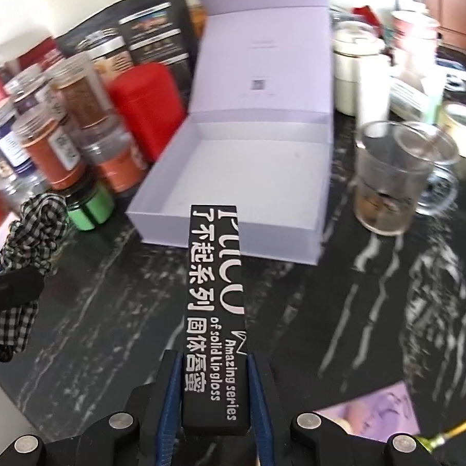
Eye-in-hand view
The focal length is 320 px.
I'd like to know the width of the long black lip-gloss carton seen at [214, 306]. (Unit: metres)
0.024 m, roughly.
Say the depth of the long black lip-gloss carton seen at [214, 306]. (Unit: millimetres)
I'd say 133 mm.
